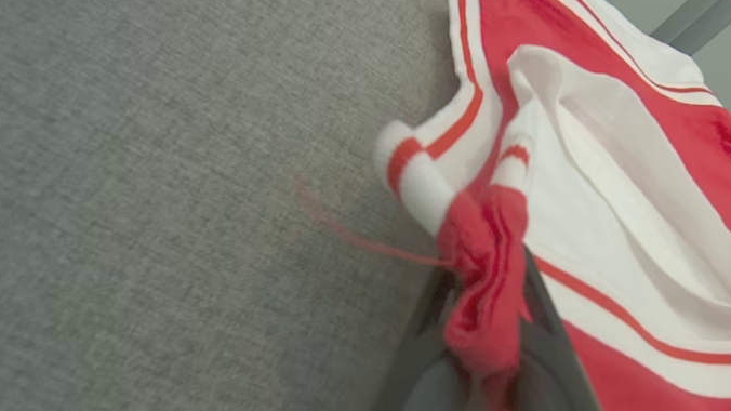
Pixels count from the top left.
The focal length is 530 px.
Operator: What's the distance from my viewpoint to the surface at [632, 399]? Give it in m. Roughly is fine.
Robot: About 0.14 metres.
Operator: Which is closer: the surface at [61, 229], the surface at [302, 212]?
Robot: The surface at [61, 229].
Operator: Guess how far the surface at [427, 37] is from the lens. Give it in m. Roughly is fine.
Robot: About 0.20 metres.
Operator: In this image, which is closer: the surface at [34, 87] or the surface at [709, 349]?
Robot: The surface at [34, 87].
Operator: the camera and the surface at [129, 250] less than 0.2 metres apart? Answer yes or no.
Robot: Yes.
